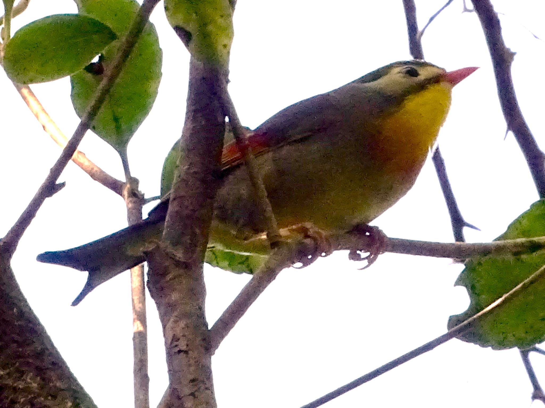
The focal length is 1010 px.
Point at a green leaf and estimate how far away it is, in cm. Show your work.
Pixel: (55, 48)
Endpoints: (4, 65), (109, 28)
Size in the image = √((109 − 4)² + (65 − 28)²) = 111 px
Physical size ≈ 2.9 cm
Distance from the camera = focal length × physical size / size in the image = 1010 × 2.9 / 111 = 26.4 cm
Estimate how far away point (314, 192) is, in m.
0.35
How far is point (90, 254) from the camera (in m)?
0.31
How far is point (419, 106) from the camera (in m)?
0.39
